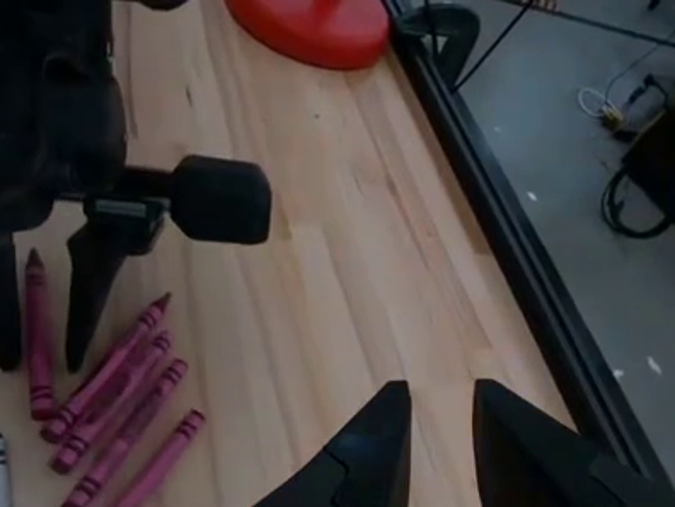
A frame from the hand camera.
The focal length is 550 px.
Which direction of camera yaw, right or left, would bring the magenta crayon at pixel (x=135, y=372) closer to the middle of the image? left
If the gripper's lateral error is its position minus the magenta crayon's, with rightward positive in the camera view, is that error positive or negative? positive
